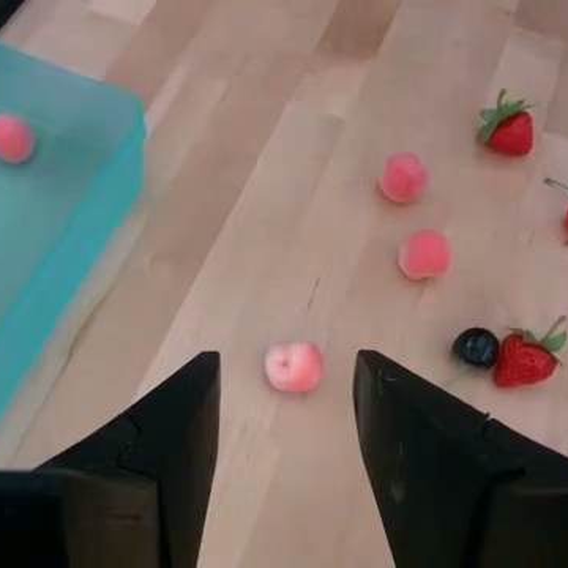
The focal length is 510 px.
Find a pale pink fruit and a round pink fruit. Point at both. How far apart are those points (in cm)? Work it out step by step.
Pale pink fruit: at (292, 362), depth ≈ 29.4 cm
Round pink fruit: at (8, 139), depth ≈ 34.8 cm
Difference in the image plane ≈ 23.8 cm
Depth difference = 34.8 - 29.4 = 5.4 cm
Total distance = √(difference in the image plane² + depth difference²) = √(23.8² + 5.4²) = 24.4 cm
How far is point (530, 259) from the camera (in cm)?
35.0
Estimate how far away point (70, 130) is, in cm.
36.8
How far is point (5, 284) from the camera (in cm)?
33.1
